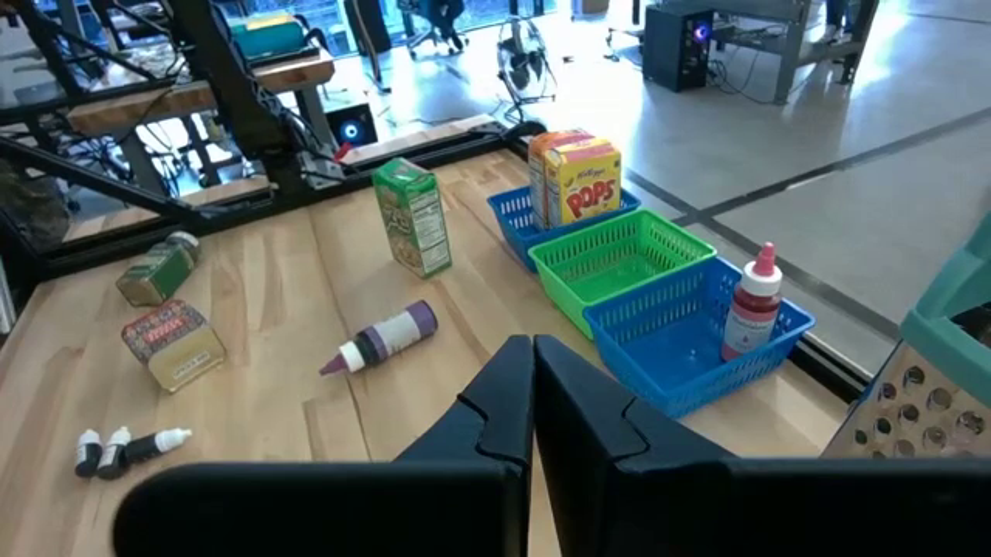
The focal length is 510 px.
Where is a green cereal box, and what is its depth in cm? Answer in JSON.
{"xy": [408, 194], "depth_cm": 52.8}
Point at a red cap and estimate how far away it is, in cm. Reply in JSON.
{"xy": [765, 257], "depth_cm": 37.6}
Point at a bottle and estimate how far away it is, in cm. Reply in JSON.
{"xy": [754, 307], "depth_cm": 39.1}
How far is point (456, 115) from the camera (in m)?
3.27
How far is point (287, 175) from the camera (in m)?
0.76
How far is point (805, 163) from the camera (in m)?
2.41
